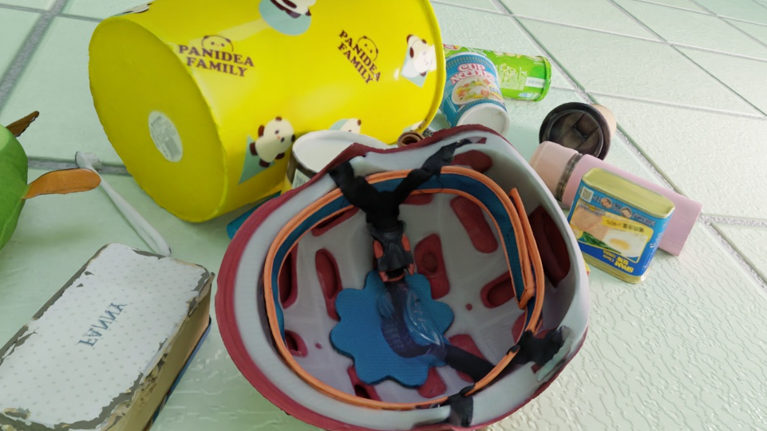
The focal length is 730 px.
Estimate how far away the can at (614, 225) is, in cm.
76.5
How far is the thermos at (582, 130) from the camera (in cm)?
97.2
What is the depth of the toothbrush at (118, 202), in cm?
64.6
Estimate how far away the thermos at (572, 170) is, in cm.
85.3
